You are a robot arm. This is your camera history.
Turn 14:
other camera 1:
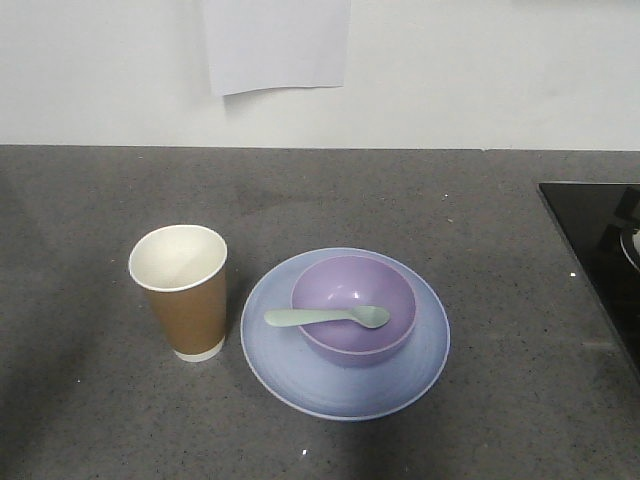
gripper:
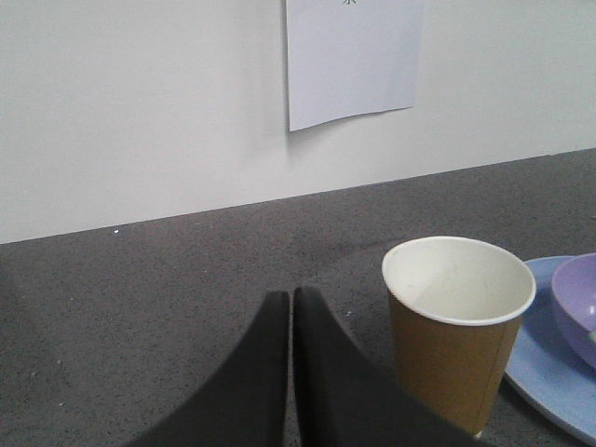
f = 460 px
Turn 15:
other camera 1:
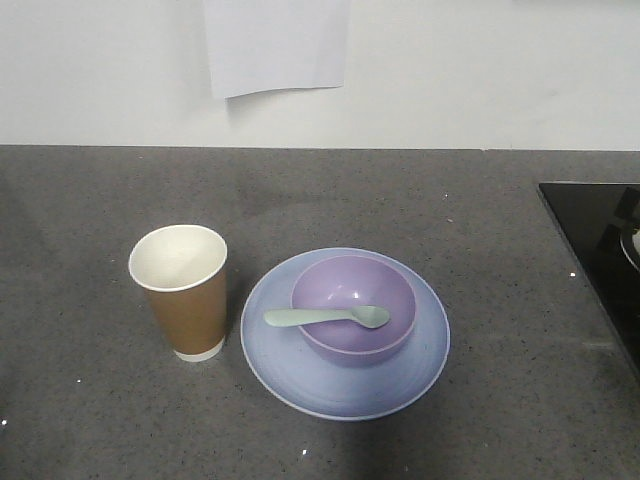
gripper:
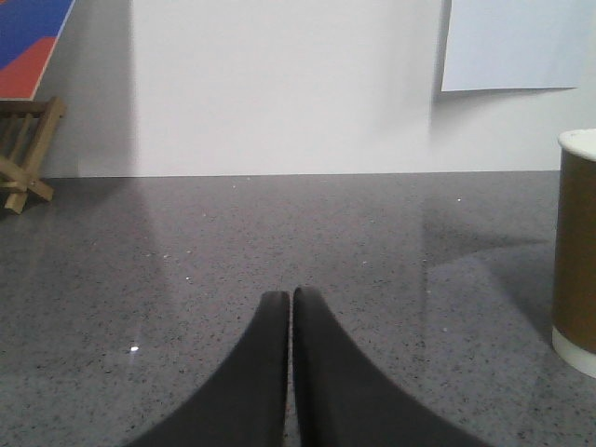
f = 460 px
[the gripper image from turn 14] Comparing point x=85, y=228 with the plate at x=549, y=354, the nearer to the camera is the plate at x=549, y=354.
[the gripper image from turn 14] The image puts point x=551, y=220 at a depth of 56.5 centimetres.
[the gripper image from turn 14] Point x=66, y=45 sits 52.7 centimetres from the camera.
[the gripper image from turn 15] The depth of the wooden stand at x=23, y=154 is 59.7 centimetres.
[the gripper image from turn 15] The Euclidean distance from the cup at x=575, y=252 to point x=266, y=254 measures 22.7 centimetres.
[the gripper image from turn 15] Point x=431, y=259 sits 38.5 centimetres from the camera.
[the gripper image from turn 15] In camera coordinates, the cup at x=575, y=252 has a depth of 26.0 centimetres.
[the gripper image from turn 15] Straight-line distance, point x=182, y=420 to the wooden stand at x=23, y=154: 63.4 centimetres.
